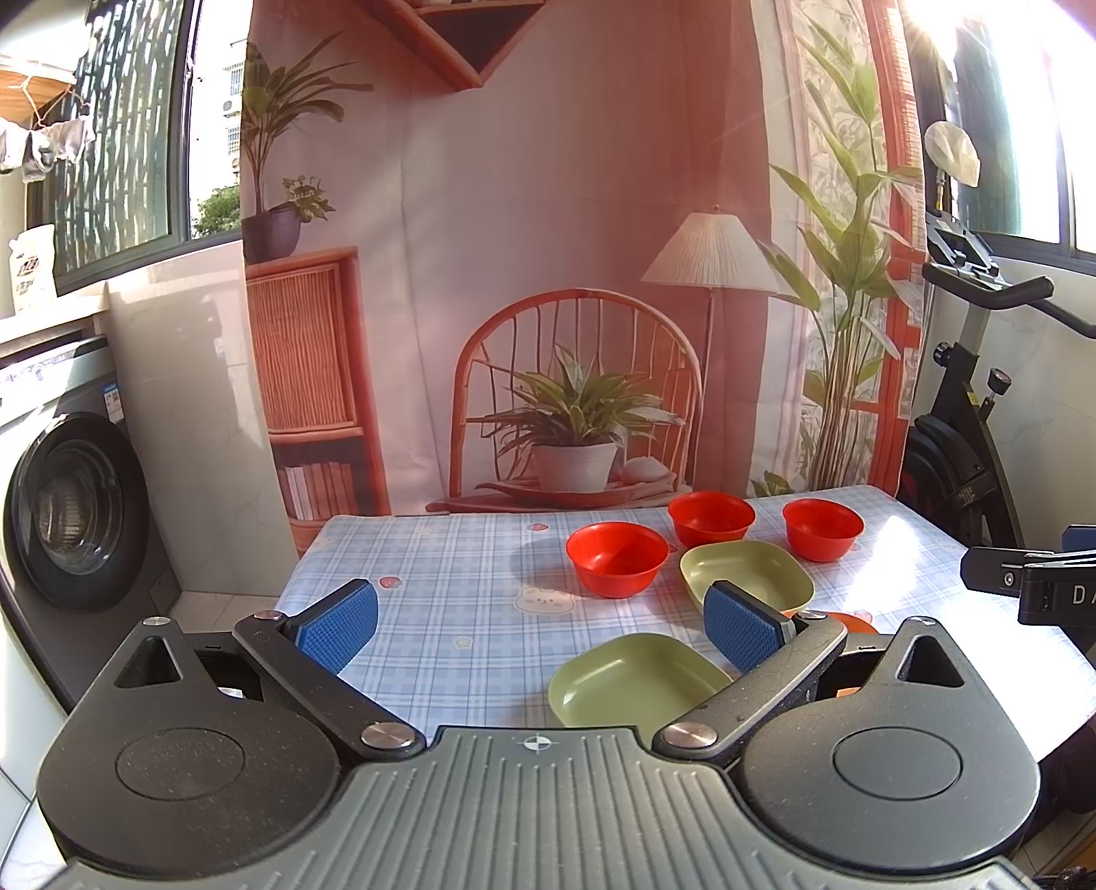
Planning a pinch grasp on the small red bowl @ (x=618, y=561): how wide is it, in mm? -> Just about 115 millimetres.
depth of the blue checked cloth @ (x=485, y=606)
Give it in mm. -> Estimated at 584 millimetres.
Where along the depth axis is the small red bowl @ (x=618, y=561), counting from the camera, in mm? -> Depth: 646 millimetres.
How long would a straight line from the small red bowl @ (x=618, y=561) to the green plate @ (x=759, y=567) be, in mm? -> I get 186 millimetres.
